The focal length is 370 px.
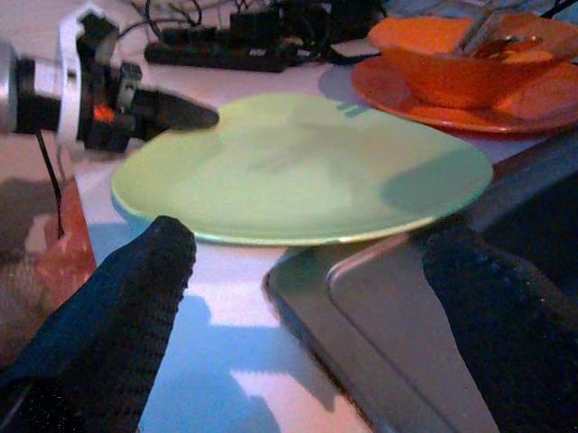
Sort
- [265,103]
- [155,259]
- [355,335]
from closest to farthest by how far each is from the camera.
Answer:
[155,259]
[355,335]
[265,103]

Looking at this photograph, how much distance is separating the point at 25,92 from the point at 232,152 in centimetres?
13.7

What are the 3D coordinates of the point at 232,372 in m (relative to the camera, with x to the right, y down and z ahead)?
(-0.022, 0.064, 0.144)

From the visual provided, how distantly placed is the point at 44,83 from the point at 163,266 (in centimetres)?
22.3

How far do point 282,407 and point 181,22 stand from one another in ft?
2.23

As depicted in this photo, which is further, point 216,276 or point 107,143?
point 107,143

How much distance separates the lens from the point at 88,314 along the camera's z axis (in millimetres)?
61

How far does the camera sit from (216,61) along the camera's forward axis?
1.721 ft

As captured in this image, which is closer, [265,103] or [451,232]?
[451,232]

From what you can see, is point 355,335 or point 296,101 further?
point 296,101

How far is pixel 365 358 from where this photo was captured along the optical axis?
13.8cm

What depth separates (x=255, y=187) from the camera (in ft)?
0.78

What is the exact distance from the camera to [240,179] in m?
0.25

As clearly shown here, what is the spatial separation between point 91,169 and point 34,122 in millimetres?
58

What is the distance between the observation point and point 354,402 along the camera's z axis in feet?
0.42

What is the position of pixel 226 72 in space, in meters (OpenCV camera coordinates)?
(-0.086, -0.199, 0.514)

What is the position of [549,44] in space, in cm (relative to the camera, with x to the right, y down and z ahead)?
(23.3, -14.8, 31.7)

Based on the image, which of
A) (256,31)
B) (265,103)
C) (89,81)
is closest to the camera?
(89,81)

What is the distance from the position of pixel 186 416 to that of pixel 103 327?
0.09 meters

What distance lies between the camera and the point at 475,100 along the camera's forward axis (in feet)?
1.02

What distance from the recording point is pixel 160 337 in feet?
0.25

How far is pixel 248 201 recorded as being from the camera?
225 mm

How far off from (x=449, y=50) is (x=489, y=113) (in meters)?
0.12
